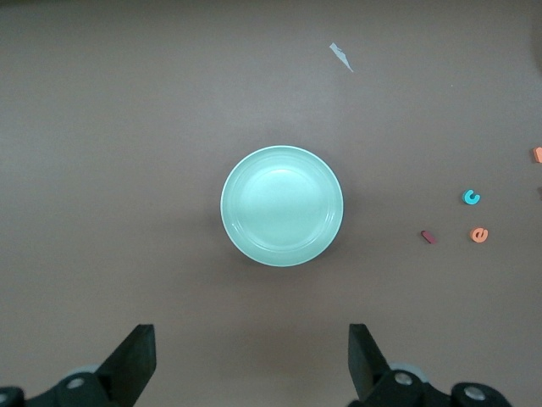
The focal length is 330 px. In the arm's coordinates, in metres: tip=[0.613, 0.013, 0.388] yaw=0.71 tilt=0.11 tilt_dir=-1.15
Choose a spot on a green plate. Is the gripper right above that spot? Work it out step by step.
Green plate: at (281, 203)
Spot straight below the gripper: (274, 199)
Gap right in the image ≈ 0.011 m
Gap up in the image ≈ -0.006 m
Image right, in the arm's axes = (cos(yaw), sin(yaw)) = (cos(0.71), sin(0.71)) = (0.758, 0.652)
Image up, in the arm's axes = (-sin(yaw), cos(yaw)) = (-0.652, 0.758)
Move = gap right × image right + gap up × image up = 0.011 × (0.758, 0.652) + (-0.006) × (-0.652, 0.758) = (0.012, 0.003) m
Goal = tip + move = (0.613, 0.013) + (0.012, 0.003) = (0.625, 0.016) m
Distance to move = √(0.012² + 0.003²) = 0.012 m
Lined up (within 0.02 m)? 0.012 < 0.02, so yes
